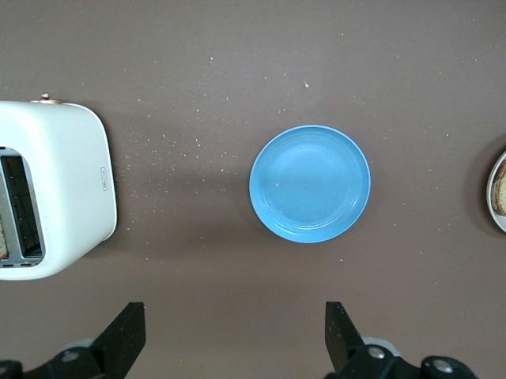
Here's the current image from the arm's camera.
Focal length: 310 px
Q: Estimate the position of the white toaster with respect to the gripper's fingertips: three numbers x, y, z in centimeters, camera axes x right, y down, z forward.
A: [-22.9, -7.3, 20.3]
